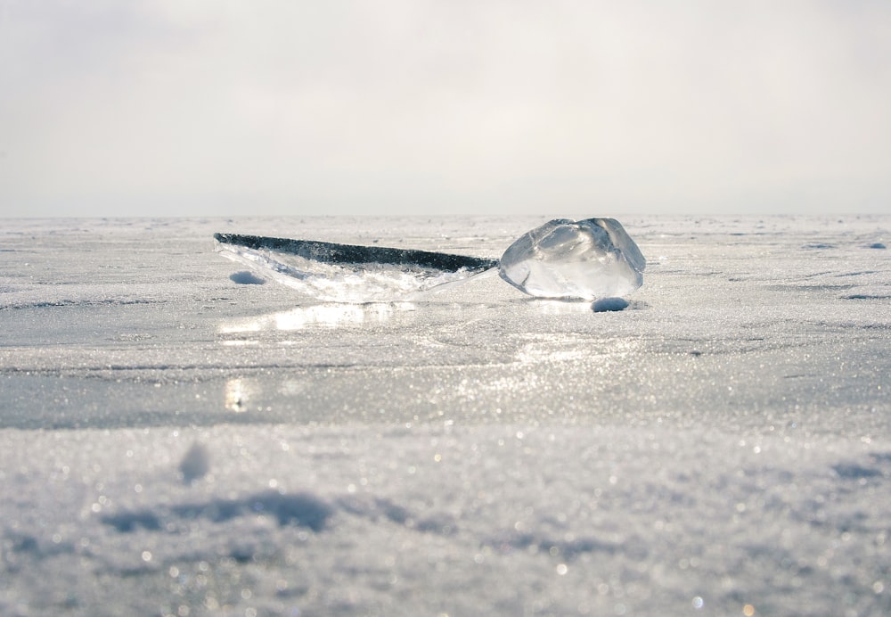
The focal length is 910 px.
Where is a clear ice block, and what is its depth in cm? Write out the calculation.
Pixel: (574, 259)
Opposite edges: (501, 261), (645, 259)
Apparent span = sqrt((645 - 501)**2 + (261 - 259)**2) = 144 px
Actual span ~ 25.0 cm
Distance from the camera = focal length * actual span / apparent span = 910 * 25.0 / 144 = 158.0 cm
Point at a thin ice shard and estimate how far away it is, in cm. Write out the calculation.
Pixel: (350, 266)
Opposite edges: (216, 247), (494, 266)
Apparent span = sqrt((494 - 216)**2 + (266 - 247)**2) = 279 px
Actual span ~ 47.0 cm
Distance from the camera = focal length * actual span / apparent span = 910 * 47.0 / 279 = 153.3 cm
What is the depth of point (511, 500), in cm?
72.9
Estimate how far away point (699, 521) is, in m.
0.715
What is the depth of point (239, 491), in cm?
73.4
